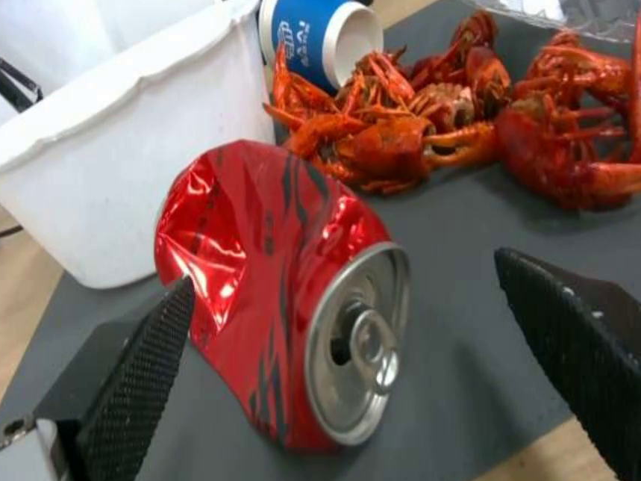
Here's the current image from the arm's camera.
Estimate how far from the lens the surface at (596, 243) is.

That's 14.4 cm.

How far do you reckon the surface at (311, 122) is from the surface at (458, 231)?

Close to 10.5 cm.

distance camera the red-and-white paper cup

I'd need a view that shows the red-and-white paper cup, and this one doesn't.

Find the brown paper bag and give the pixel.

The camera can't see the brown paper bag from here.

At what distance from the camera does the tipped blue paper cup appear?

About 32.1 cm from the camera.

